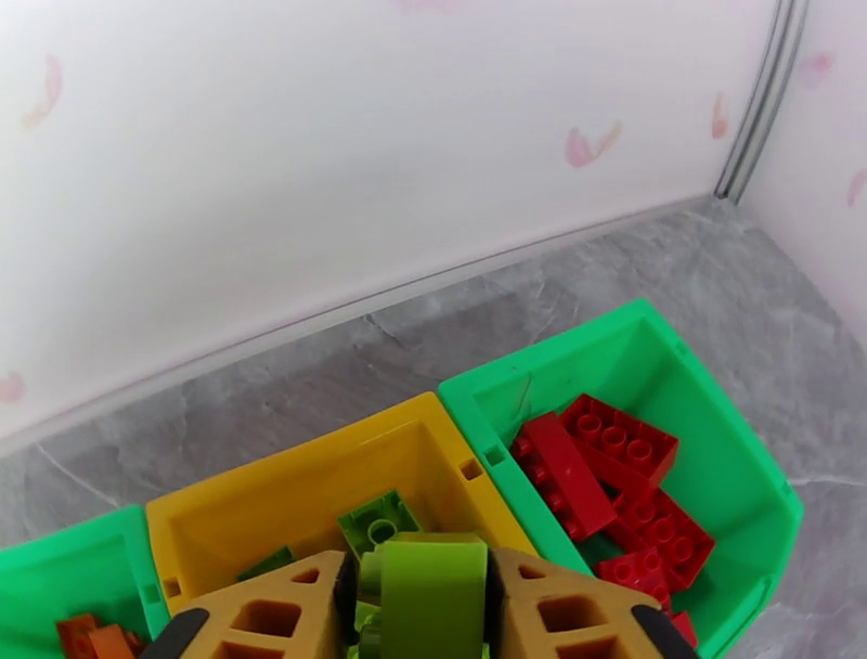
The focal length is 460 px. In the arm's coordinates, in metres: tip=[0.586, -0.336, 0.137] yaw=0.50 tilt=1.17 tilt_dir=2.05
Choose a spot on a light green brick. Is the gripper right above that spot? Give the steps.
Light green brick: at (429, 591)
Where the gripper would land: (430, 565)
Error right in the picture ≈ -0.002 m
Error up in the picture ≈ -0.008 m
Picture right, in the arm's axes = (cos(yaw), sin(yaw)) = (cos(0.50), sin(0.50)) = (0.878, 0.479)
Picture up, in the arm's axes = (-sin(yaw), cos(yaw)) = (-0.479, 0.878)
Move = error right · picture right + error up · picture up = -0.002 · (0.878, 0.479) + (-0.008) · (-0.479, 0.878) = (0.002, -0.008) m
Goal = tip + move = (0.586, -0.336) + (0.002, -0.008) = (0.588, -0.344) m
Distance to move = √(0.002² + (-0.008)²) = 0.008 m
Lined up (within 0.02 m)? 0.008 < 0.02, so yes
